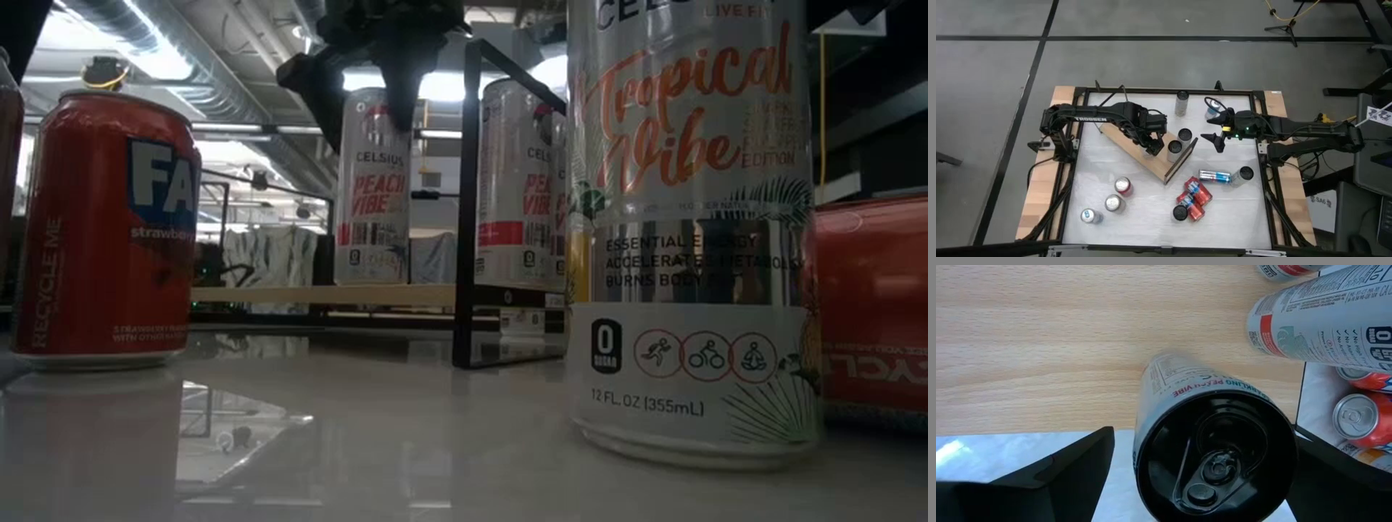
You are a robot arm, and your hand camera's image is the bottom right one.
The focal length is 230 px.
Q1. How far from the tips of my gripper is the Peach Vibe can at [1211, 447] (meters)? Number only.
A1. 0.023

